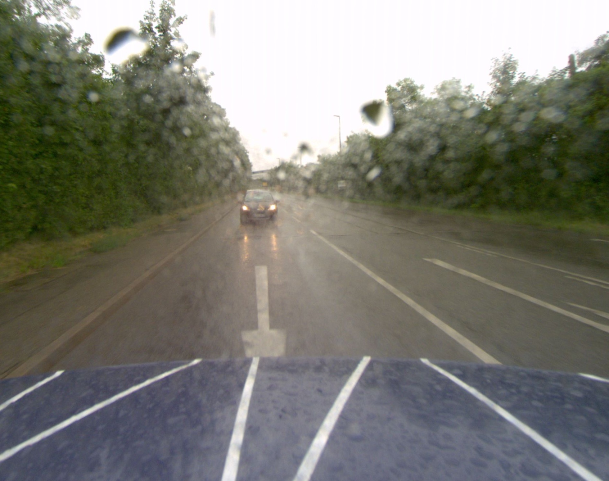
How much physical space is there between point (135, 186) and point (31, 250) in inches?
268

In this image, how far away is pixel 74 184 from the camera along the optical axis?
8048 mm

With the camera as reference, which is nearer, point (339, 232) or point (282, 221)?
point (339, 232)

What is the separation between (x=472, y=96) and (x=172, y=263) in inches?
867

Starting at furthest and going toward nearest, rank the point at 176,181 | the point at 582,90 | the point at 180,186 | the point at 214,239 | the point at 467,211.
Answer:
the point at 180,186 > the point at 176,181 > the point at 467,211 > the point at 582,90 > the point at 214,239

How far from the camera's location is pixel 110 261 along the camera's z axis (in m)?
7.51

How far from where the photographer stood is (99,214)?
8619 millimetres

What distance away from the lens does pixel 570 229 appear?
37.2ft

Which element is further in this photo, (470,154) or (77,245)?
(470,154)

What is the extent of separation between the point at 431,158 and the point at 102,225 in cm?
1895

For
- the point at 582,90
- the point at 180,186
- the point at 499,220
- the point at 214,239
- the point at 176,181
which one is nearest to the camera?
the point at 214,239

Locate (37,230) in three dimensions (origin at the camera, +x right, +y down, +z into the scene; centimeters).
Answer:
(-647, -19, 710)

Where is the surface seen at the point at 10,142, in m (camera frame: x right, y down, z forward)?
(-6.17, -2.00, 5.81)

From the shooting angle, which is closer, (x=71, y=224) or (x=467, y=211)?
(x=71, y=224)

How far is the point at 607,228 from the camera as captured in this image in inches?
431

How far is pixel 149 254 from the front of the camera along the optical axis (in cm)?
798

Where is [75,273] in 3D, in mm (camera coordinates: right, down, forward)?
(-4794, 712, 6332)

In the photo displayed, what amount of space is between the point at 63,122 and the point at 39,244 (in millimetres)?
3121

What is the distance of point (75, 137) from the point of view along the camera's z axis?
7851 mm

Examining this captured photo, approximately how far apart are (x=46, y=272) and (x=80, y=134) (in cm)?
368

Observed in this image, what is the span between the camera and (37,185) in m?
6.72

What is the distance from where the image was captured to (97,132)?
906 centimetres

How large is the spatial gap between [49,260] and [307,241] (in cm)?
661
